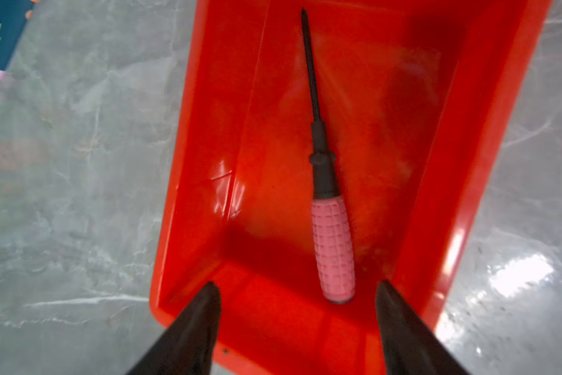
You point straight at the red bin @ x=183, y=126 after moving 0.050 metres to the left and 0.043 metres up.
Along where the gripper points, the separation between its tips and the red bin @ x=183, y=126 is 0.055 metres.
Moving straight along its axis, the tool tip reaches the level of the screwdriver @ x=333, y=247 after 0.041 metres.
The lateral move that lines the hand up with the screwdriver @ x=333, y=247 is 0.027 metres to the right.
